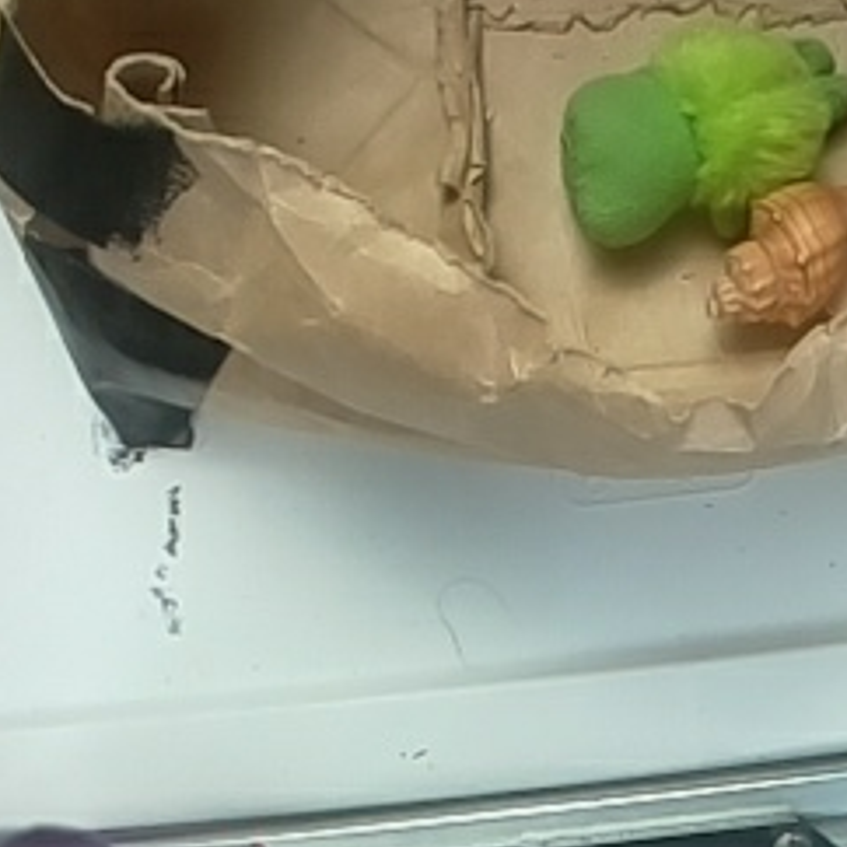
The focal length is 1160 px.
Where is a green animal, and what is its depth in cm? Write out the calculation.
Position in the image: (691, 134)
Edge pixels: (662, 48), (747, 212)
Size in the image = √((747 − 662)² + (212 − 48)²) = 185 px
True size ≈ 4.2 cm
Distance = focal length × true size ÷ size in the image = 1160 × 4.2 ÷ 185 = 26.3 cm
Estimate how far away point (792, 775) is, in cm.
27.6
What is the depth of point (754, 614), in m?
0.28
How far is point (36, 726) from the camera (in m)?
0.28
